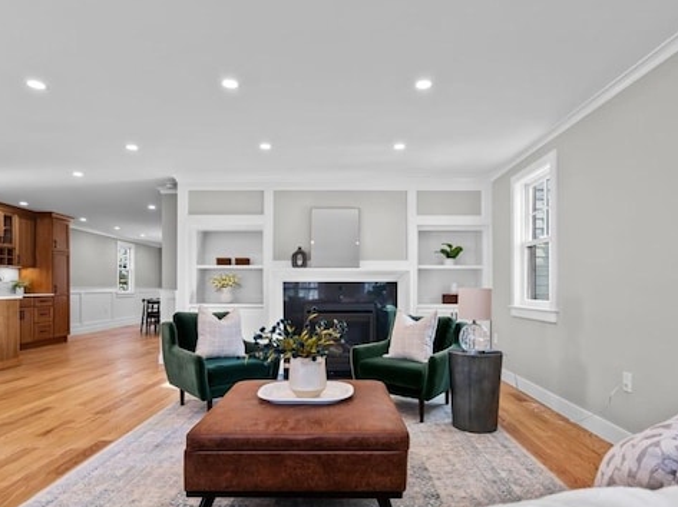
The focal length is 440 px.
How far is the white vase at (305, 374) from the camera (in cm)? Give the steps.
Opposite edges: (307, 357), (307, 398)
True size ≈ 23.1 cm
Size in pixels = 398 - 357 = 41 px
Distance = focal length · true size / size in pixels = 440 · 23.1 / 41 = 247.9 cm
